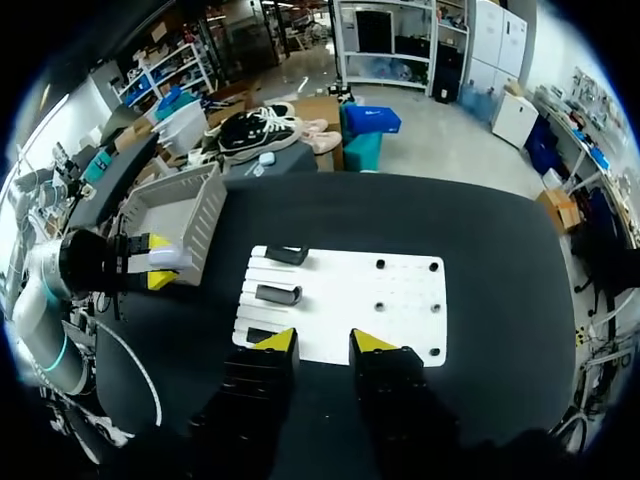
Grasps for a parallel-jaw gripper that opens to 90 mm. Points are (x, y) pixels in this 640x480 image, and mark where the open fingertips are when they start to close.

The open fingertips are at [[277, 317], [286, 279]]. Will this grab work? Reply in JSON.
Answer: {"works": true}

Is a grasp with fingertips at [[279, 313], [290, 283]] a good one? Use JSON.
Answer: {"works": true}

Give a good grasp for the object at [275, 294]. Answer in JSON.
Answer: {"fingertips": [[279, 312], [285, 283]]}

